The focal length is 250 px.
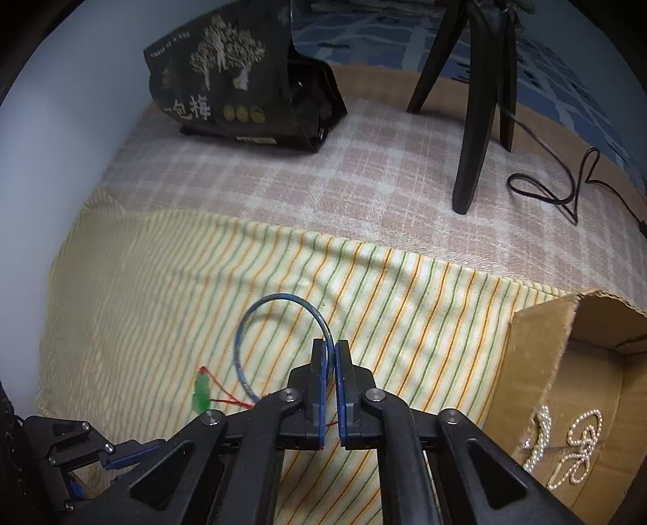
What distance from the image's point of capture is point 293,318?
153 mm

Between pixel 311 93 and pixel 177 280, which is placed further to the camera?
pixel 177 280

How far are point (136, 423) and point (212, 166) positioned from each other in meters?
0.261

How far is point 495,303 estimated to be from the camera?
132mm

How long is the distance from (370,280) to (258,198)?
0.368 ft

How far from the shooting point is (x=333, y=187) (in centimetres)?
18.0

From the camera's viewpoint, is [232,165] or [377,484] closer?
[377,484]

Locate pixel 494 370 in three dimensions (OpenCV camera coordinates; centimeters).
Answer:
(10.3, 5.5, 12.0)

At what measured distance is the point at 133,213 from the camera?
0.215 metres

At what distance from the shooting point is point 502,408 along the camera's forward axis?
0.091 meters

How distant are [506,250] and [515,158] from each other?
11.3cm

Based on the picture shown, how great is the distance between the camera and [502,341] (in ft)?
0.407

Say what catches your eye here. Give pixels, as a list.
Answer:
- cardboard box [538,363]
- blue bangle [279,301]

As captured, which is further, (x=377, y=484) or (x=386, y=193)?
(x=386, y=193)

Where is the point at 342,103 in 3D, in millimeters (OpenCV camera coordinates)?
(16, -167, 190)

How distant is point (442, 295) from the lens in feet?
0.452

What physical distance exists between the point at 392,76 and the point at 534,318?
1.004 feet

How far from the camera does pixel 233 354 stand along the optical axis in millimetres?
153
